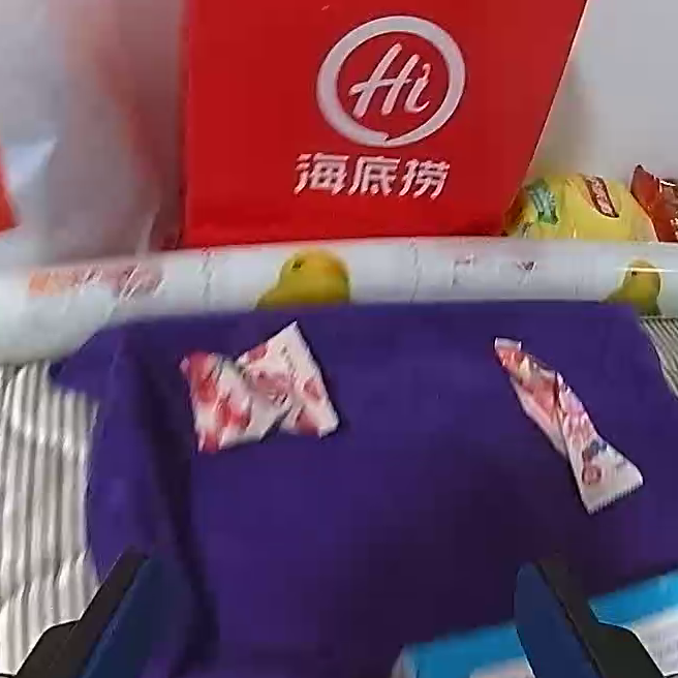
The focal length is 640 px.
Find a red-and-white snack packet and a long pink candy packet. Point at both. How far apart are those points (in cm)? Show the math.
Red-and-white snack packet: at (259, 399), depth ≈ 33.1 cm
Long pink candy packet: at (567, 423), depth ≈ 36.2 cm
Difference in the image plane ≈ 17.9 cm
Depth difference = 36.2 - 33.1 = 3.1 cm
Distance = sqrt(difference in the image plane^2 + depth difference^2) = sqrt(17.9^2 + 3.1^2) = 18.2 cm
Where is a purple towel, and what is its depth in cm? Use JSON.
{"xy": [383, 479], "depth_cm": 33.5}
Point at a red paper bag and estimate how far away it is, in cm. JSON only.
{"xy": [383, 53], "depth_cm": 30.8}
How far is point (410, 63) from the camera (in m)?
0.315
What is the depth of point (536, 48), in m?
0.321
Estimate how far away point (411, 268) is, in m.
0.371
